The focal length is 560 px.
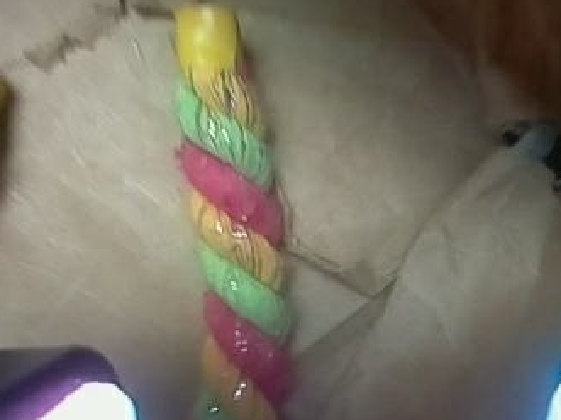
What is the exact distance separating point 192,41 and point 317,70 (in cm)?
3.0

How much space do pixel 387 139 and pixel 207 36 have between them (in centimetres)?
4.6

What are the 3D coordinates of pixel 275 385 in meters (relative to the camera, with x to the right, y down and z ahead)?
(-0.001, 0.036, 0.115)

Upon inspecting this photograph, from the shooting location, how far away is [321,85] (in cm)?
13.0

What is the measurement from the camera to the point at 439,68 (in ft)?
0.42

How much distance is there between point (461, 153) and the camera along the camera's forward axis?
12.8cm

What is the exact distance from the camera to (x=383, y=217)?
12.7 centimetres

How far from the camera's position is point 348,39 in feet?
0.43

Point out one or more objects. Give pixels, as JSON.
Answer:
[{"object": "rope", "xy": [229, 281]}]

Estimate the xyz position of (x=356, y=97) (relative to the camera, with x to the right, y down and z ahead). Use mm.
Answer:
(18, -26, 130)

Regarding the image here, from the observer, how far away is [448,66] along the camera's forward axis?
128 millimetres

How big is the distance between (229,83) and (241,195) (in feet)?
0.08

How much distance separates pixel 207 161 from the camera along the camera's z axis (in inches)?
4.54

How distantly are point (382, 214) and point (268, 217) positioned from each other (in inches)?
1.08

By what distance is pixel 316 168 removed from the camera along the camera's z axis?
0.13 meters
